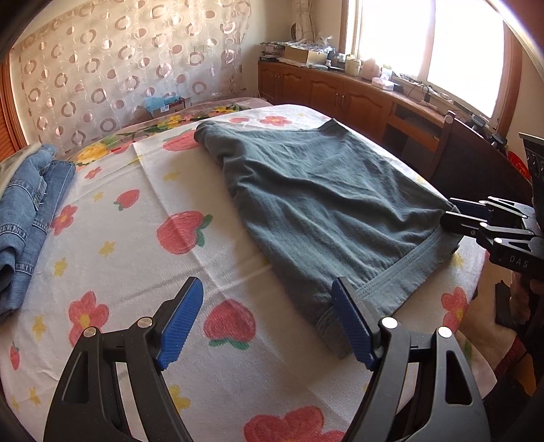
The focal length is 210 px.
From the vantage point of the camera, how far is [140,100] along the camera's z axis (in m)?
1.336

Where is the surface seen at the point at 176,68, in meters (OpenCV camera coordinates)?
(-0.805, -1.434, 1.318)

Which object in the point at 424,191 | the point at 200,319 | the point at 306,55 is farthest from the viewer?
the point at 306,55

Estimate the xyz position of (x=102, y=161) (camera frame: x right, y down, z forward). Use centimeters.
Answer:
(-28.7, -12.0, 26.9)

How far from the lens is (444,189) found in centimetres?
60.4

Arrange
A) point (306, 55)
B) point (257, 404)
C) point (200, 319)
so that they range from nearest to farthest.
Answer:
point (257, 404) < point (200, 319) < point (306, 55)

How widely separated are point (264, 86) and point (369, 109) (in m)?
1.186

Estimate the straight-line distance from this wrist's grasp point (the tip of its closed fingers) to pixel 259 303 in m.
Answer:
0.019

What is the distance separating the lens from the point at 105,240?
168 millimetres

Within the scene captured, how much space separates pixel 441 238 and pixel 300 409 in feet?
0.647

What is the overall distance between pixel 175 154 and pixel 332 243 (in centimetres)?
24.2

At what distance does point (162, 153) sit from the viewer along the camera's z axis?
269mm

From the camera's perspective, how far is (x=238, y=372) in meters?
0.108

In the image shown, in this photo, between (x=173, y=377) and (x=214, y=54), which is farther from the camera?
(x=214, y=54)

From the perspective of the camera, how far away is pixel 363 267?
145 millimetres

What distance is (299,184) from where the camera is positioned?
19.7 cm

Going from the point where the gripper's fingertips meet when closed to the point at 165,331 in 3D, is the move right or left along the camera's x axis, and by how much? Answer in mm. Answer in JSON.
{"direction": "left", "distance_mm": 38}

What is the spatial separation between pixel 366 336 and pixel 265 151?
0.675ft

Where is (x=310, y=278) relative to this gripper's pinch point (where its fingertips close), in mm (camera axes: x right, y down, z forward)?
(29, -2, 6)

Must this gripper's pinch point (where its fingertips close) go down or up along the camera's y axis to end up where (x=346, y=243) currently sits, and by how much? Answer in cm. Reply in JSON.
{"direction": "up", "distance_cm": 2.4}

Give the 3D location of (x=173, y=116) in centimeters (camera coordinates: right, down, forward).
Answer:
(-58.1, -70.6, 107.4)

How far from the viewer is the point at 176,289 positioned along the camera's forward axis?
143 millimetres

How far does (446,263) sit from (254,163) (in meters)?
0.228

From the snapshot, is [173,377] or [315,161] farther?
[315,161]

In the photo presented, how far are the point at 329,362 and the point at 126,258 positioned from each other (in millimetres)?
182

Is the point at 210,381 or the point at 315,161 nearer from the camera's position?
the point at 210,381

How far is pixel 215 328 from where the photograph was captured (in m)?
0.127
